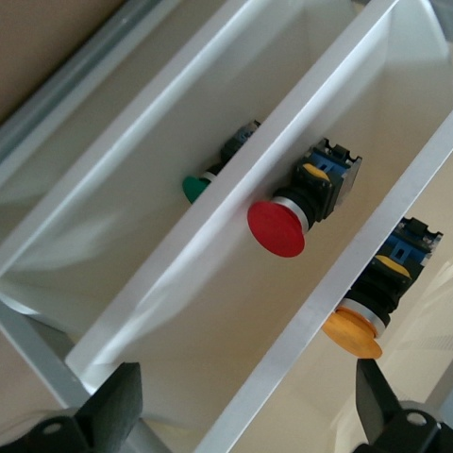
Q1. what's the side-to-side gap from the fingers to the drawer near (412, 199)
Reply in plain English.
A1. Around 0.08 m right.

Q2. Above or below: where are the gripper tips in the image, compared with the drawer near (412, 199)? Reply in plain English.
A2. The gripper tips appear below the drawer near (412, 199) in the image.

